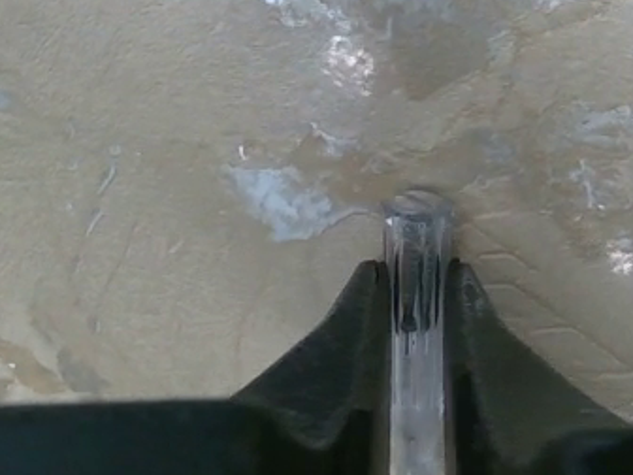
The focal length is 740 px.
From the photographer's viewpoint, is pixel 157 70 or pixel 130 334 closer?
pixel 157 70

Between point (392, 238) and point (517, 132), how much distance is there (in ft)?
0.11

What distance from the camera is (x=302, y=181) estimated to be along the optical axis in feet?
0.49

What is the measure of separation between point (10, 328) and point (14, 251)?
0.067ft

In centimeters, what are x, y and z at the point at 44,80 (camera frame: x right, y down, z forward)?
(-5.3, -3.1, 15.3)

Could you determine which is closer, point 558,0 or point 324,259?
point 558,0

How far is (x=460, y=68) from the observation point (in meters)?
0.13

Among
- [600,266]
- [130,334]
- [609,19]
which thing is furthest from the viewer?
[130,334]

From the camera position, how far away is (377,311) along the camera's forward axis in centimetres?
11.8

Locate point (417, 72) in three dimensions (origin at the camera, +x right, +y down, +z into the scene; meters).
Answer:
(0.019, -0.031, 0.136)

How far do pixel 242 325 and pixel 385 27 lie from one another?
73 mm

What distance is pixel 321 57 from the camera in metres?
0.14

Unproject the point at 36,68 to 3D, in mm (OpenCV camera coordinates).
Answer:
(-54, -33, 152)

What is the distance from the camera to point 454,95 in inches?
5.35

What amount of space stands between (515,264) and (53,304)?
0.10 meters

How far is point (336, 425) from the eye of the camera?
0.07 m

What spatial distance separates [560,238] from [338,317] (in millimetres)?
54

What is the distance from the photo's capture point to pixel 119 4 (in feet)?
0.47

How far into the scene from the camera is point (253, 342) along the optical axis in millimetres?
169

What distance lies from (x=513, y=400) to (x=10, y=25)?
4.75 inches

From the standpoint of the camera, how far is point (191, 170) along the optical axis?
0.15 meters

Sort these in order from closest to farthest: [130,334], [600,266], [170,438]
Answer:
[170,438]
[600,266]
[130,334]

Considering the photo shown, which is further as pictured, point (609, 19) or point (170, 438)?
point (609, 19)
